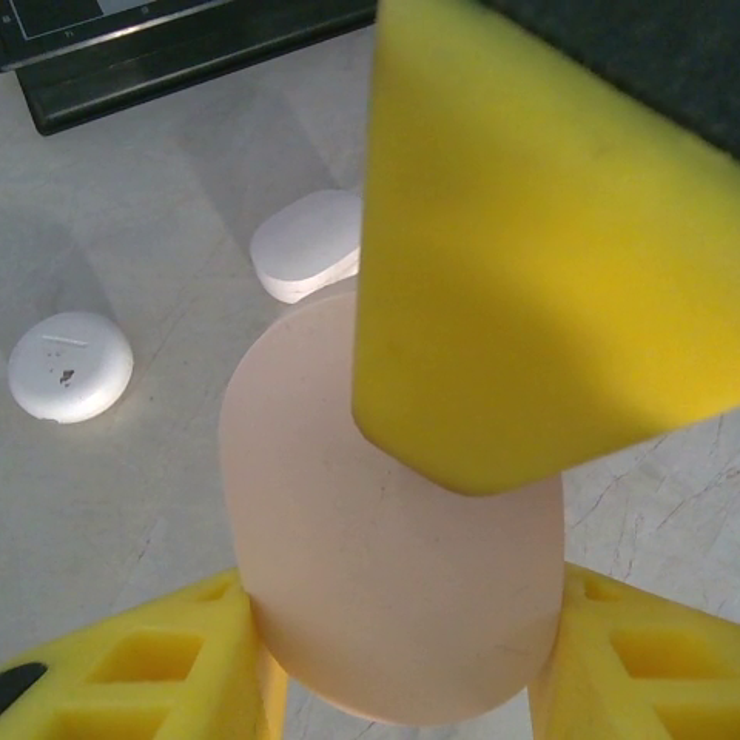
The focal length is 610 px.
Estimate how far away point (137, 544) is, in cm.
23.6
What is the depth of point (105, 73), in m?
0.322
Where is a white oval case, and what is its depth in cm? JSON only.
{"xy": [304, 242], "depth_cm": 26.7}
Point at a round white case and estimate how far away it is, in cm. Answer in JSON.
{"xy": [70, 366], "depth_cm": 24.6}
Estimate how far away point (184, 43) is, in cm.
32.9
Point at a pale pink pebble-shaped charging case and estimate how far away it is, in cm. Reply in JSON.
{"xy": [387, 540], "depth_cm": 7.0}
